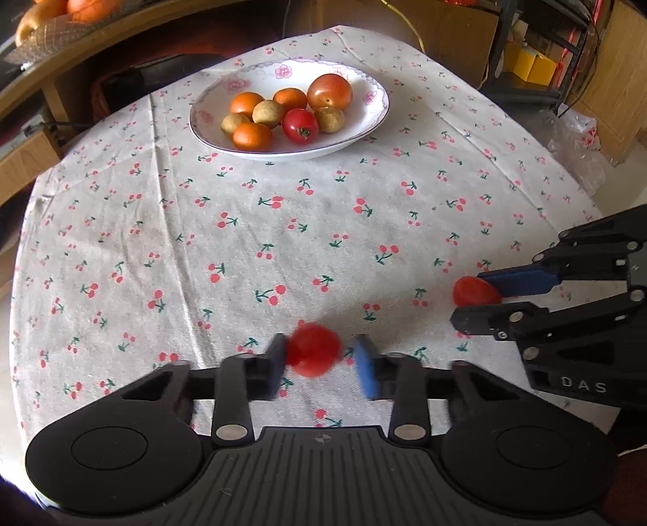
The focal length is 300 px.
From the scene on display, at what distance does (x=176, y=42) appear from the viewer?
1.056 feet

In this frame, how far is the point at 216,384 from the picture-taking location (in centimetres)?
8.3

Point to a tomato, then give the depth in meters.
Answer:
[473, 291], 0.165 meters

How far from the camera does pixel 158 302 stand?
178 mm

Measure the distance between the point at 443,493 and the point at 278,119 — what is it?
25.6 centimetres

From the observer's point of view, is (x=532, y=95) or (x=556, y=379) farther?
(x=532, y=95)

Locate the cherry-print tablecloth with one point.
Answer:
(323, 226)

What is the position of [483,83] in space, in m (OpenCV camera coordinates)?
(0.401, -0.471, 0.562)

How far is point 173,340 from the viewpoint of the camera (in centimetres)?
16.7

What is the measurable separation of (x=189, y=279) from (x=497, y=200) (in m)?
0.253

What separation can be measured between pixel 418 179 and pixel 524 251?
0.348 feet

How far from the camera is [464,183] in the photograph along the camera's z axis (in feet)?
0.764

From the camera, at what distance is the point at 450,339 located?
0.172 meters

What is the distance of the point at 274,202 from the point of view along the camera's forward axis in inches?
8.65

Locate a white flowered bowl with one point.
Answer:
[364, 121]

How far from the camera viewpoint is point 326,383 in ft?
0.524

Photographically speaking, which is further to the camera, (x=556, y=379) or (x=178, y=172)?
(x=178, y=172)

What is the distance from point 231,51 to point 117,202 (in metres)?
0.305

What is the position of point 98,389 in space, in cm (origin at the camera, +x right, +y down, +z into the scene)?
(-14.5, 7.6, 14.5)
